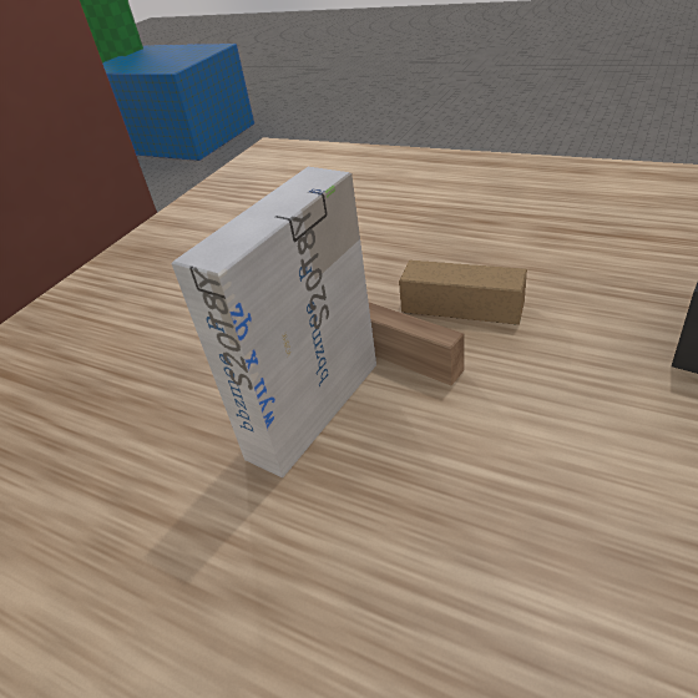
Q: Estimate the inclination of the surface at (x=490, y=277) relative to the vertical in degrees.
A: 90
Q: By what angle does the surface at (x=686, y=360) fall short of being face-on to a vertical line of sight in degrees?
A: 90
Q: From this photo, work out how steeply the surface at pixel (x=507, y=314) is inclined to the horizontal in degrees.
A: 90
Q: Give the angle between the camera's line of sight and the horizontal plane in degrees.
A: 40
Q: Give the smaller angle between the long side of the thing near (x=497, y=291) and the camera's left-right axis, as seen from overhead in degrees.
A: 20
